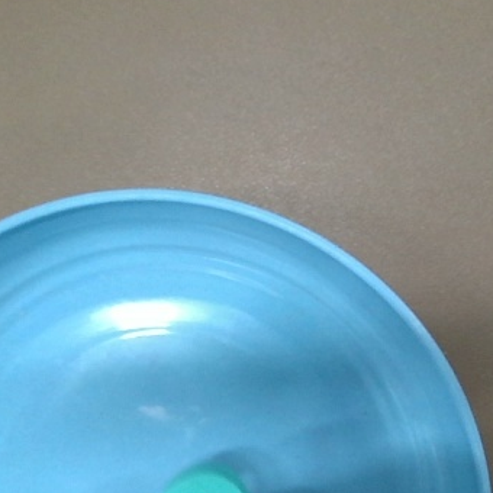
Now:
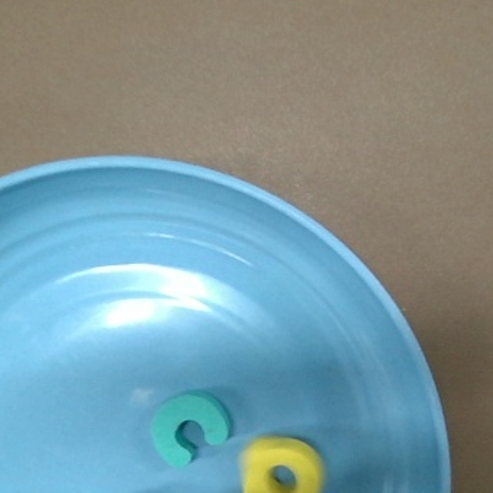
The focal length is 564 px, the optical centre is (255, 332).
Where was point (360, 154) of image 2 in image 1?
[406, 190]
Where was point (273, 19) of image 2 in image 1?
[320, 47]
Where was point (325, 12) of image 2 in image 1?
[375, 41]
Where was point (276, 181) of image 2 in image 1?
[316, 216]
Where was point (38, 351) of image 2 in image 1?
[62, 383]
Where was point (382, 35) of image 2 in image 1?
[434, 67]
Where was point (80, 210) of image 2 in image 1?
[112, 241]
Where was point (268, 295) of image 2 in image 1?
[305, 335]
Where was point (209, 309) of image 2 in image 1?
[242, 347]
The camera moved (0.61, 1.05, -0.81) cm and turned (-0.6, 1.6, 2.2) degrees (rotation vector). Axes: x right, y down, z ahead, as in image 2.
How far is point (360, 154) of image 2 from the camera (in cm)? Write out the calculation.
Match in image 1: (406, 190)
Lens distortion: small
Corrected for the turn = (406, 190) rotated by (0.6, -1.6, -2.2) degrees = (384, 179)
Disparity in y = 179 - 154 = 25 px
Pixels from centre = 179 - 332 = -153 px
Depth = (focal length * move down - pixels from centre * move ahead) / disparity = (564 * 1.05 - (-153) * (-0.81)) / 25 = (592.2 - 123.93) / 25 = 468.27 / 25 = 18.7 cm
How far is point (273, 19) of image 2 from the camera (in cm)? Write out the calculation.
Match in image 1: (320, 47)
Lens distortion: small
Corrected for the turn = (320, 47) rotated by (0.6, -1.6, -2.2) degrees = (293, 38)
Disparity in x = 293 - 273 = 20 px
Pixels from centre = 293 - 255 = 38 px
Depth = (focal length * move right - pixels from centre * move ahead) / disparity = (564 * 0.61 - 38 * (-0.81)) / 20 = (344.04 - (-30.78)) / 20 = 374.82 / 20 = 18.7 cm
